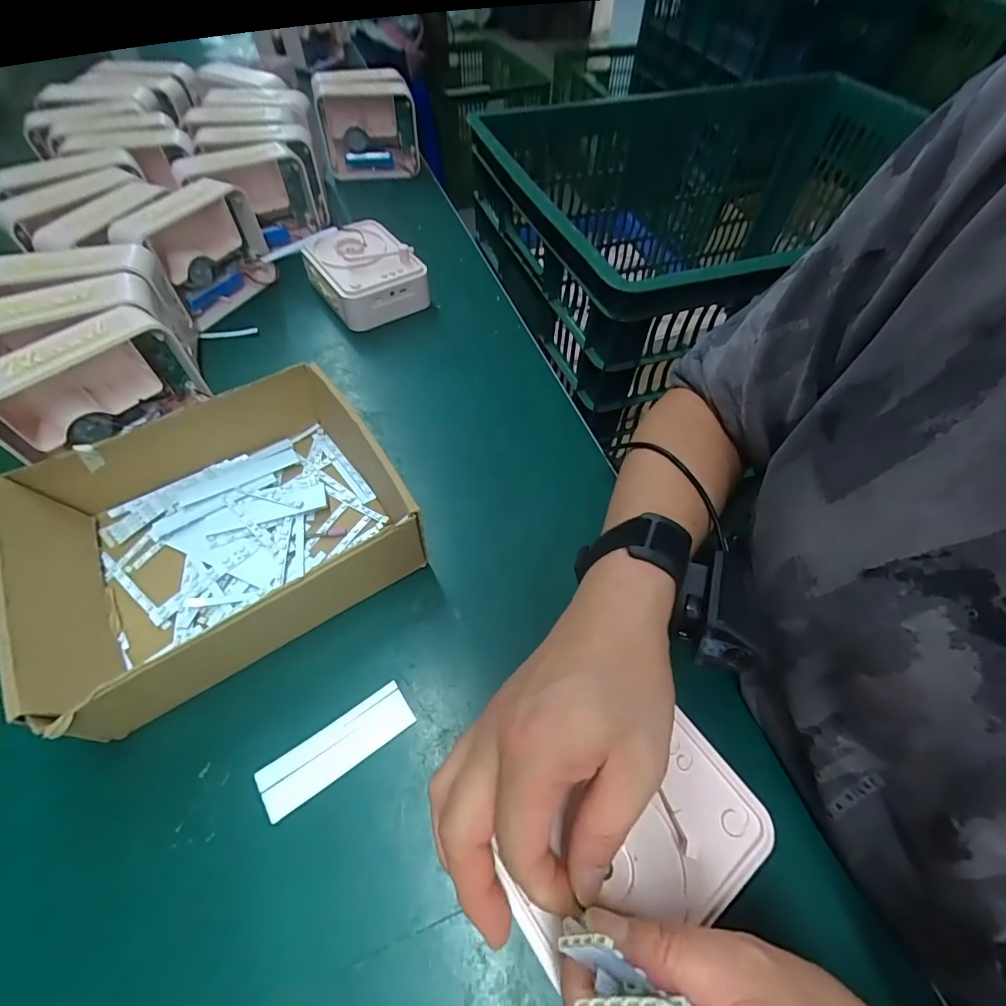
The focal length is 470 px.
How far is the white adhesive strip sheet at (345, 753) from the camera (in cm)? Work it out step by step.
Edges: (262, 801), (407, 703)
Real size ≈ 10.3 cm
Apparent size = √((407 − 262)² + (801 − 703)²) = 175 px
Distance = focal length × real size / apparent size = 470 × 10.3 / 175 = 27.7 cm
